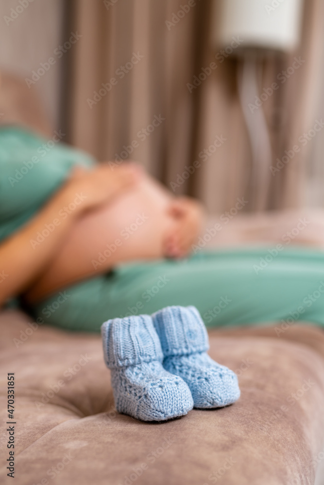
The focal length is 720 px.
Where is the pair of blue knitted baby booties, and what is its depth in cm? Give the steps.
Location: (164, 365)
Edge pixels: (101, 333), (237, 398)
Size in the image = sqrt((237 - 101)^2 + (398 - 333)^2) = 151 px
Physical size ≈ 12.0 cm
Distance from the camera = focal length * physical size / size in the image = 720 * 12.0 / 151 = 57.2 cm
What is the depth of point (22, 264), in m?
0.804
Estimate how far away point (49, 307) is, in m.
0.853
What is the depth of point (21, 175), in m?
0.829
